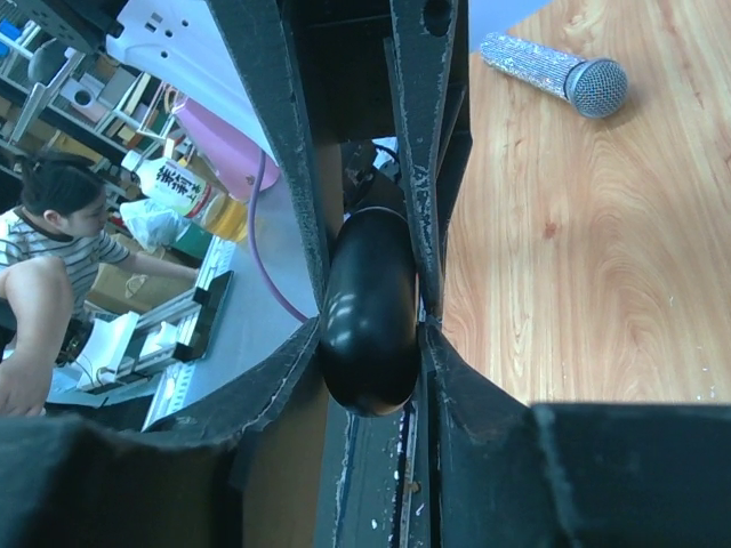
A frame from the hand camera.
- Is point (362, 517) farther from the camera than point (587, 300), or is it the other way around?
- point (362, 517)
- How far is point (498, 73) from me, looking through this camera, in mm? No need to be exact.
- 596 mm
- What's the depth to point (382, 194), in mm? No need to be exact.
- 559 mm
- Distance, point (587, 300) to point (382, 194), in mm? No need to be exact.
- 268 mm
- i need the depth for point (609, 196)
Measure in mm. No need to be exact.
- 398 mm
- which is nearer, point (295, 129) or point (575, 319)
- point (295, 129)
